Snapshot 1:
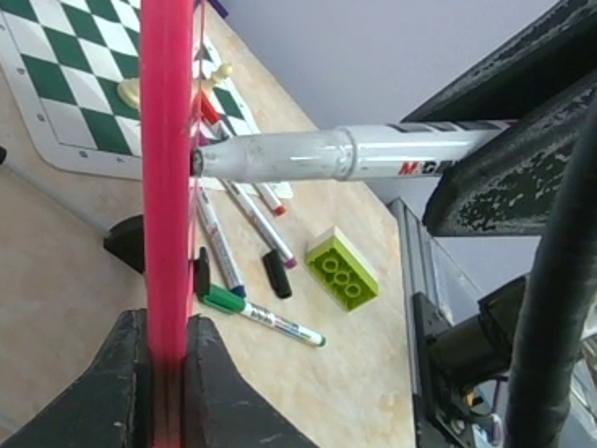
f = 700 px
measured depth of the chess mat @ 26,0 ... 19 in
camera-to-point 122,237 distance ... 16 in
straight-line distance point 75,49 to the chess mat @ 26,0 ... 2 in
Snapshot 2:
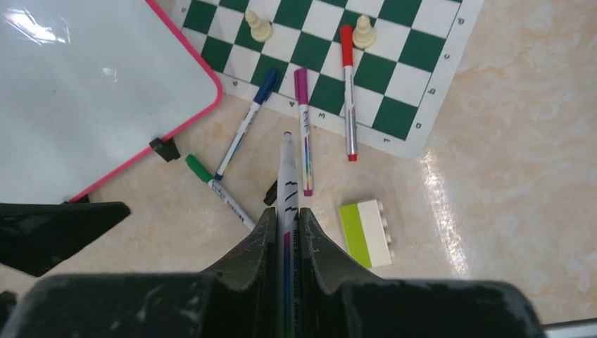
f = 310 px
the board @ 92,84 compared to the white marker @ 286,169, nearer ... the white marker
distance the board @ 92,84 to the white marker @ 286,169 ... 11 in
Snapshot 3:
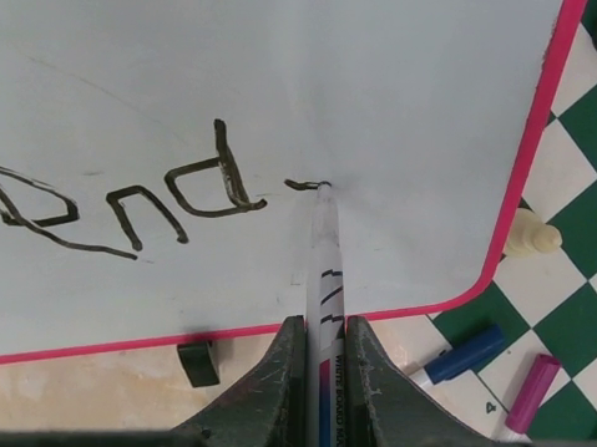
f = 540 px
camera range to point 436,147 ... 6 in
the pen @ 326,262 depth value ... 6 in
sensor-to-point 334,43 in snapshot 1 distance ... 36 in
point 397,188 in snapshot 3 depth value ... 7 in
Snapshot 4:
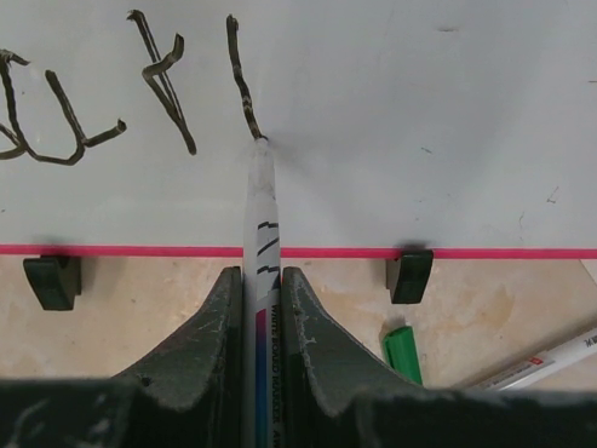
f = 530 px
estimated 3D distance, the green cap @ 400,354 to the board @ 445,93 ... 5 in
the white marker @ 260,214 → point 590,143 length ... 5 in
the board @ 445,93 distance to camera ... 6 in
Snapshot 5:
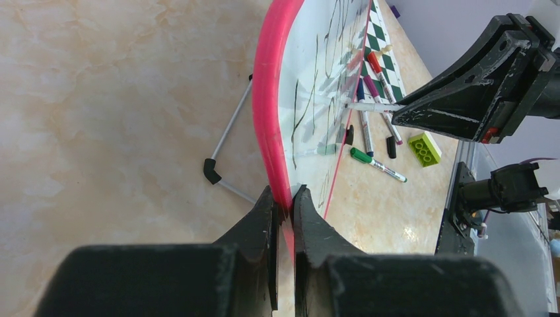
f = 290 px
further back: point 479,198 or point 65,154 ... point 479,198
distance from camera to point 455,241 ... 22 in
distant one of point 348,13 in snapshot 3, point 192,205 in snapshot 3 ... point 192,205 in snapshot 3
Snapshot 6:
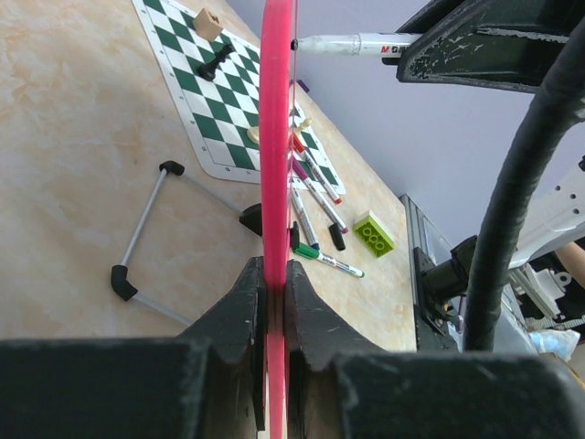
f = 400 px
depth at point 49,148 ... 11 in
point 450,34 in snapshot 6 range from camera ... 7 in
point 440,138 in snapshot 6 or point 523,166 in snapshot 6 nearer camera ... point 523,166 in snapshot 6
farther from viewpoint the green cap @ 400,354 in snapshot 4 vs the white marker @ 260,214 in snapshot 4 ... the green cap
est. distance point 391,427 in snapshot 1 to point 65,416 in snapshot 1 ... 21 in
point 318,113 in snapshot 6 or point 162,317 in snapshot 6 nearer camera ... point 162,317 in snapshot 6
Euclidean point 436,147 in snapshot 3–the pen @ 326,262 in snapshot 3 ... 2 in
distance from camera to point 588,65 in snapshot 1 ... 6 in
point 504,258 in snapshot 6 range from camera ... 4 in
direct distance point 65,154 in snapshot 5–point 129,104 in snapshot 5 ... 3 in
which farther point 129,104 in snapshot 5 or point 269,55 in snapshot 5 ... point 129,104 in snapshot 5
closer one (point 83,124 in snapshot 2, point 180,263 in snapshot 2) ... point 83,124 in snapshot 2
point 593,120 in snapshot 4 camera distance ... 7 in
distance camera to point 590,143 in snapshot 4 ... 7 in
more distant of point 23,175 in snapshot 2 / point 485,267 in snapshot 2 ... point 23,175 in snapshot 2
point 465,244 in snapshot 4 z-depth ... 9 in
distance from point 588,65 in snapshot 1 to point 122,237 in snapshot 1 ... 12 in
